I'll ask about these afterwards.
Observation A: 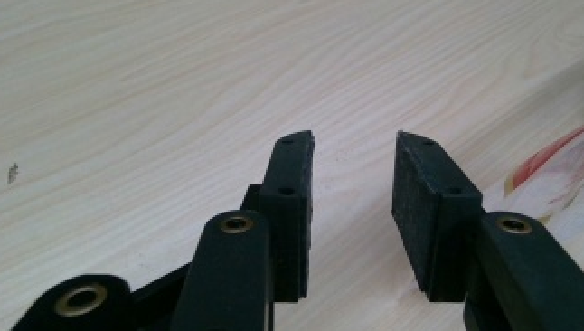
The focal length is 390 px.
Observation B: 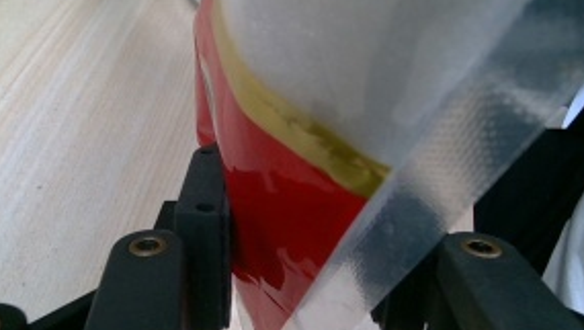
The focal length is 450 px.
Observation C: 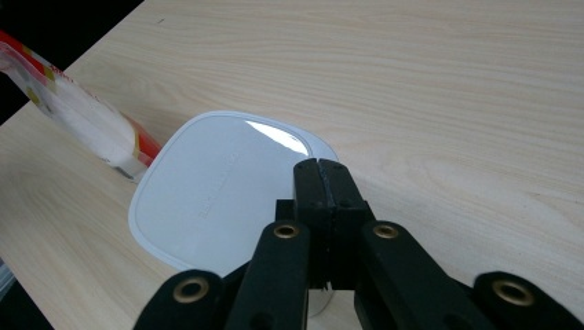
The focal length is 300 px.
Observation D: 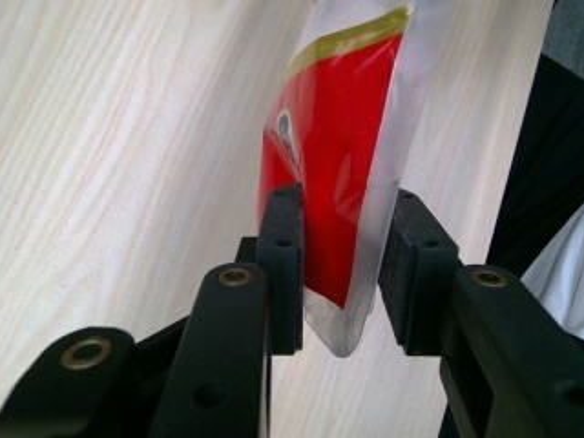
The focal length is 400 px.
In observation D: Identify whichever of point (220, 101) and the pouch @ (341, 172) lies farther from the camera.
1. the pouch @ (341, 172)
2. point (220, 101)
2. point (220, 101)
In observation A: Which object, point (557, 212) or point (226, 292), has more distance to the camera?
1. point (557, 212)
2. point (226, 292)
1. point (557, 212)
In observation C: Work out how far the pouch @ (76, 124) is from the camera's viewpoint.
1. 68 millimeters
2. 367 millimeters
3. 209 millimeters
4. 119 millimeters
3. 209 millimeters
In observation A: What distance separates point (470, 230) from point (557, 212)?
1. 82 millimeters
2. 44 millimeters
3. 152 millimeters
1. 82 millimeters
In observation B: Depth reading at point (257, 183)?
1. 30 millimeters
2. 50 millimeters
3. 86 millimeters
3. 86 millimeters
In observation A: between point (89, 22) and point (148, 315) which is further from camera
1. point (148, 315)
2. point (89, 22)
2. point (89, 22)
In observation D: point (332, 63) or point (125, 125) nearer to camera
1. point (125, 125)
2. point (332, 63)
2. point (332, 63)
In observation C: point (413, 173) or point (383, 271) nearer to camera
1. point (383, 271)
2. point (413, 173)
1. point (383, 271)
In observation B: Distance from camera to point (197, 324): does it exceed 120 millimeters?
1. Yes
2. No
2. No
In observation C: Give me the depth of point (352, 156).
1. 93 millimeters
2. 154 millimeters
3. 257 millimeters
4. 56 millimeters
3. 257 millimeters
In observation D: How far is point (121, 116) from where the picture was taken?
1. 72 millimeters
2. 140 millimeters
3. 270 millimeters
3. 270 millimeters
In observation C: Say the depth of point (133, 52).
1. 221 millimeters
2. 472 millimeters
2. 472 millimeters
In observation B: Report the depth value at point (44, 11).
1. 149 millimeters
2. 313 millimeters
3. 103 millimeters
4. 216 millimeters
4. 216 millimeters
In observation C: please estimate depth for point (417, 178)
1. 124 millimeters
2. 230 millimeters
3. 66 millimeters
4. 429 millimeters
2. 230 millimeters
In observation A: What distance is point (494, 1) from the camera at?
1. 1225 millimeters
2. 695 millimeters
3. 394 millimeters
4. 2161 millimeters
3. 394 millimeters
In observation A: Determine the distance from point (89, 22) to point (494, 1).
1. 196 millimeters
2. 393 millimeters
2. 393 millimeters
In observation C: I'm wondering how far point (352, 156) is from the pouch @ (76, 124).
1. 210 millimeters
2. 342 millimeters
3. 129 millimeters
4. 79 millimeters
1. 210 millimeters
